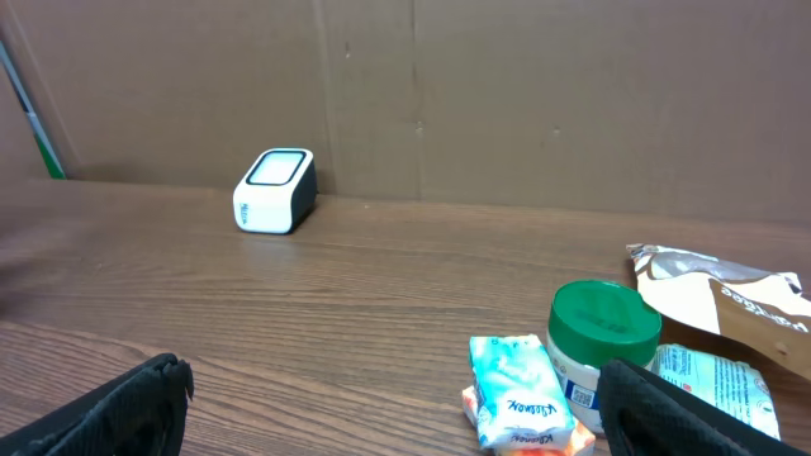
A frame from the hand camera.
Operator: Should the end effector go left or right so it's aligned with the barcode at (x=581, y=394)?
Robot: right
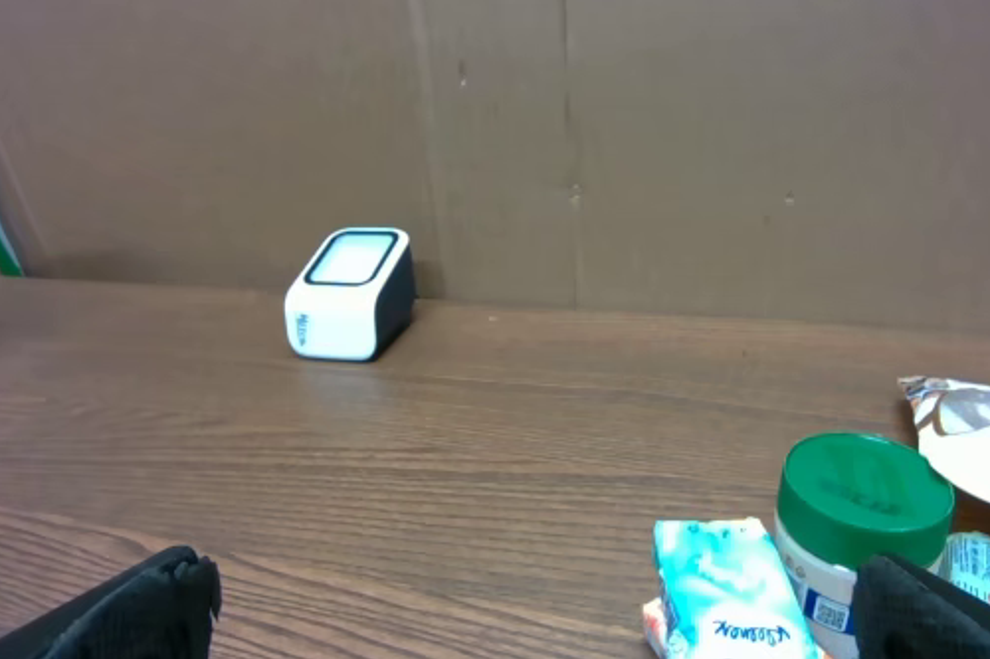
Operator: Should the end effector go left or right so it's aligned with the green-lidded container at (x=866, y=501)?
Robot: right
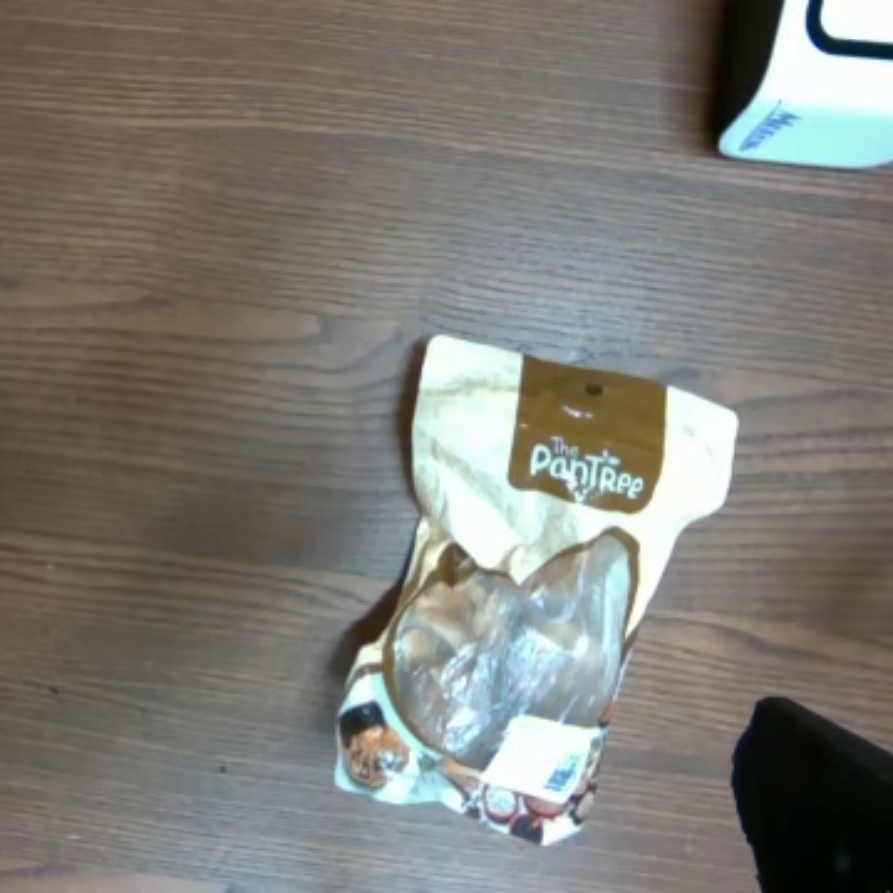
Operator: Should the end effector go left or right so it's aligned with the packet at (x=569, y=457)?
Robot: right
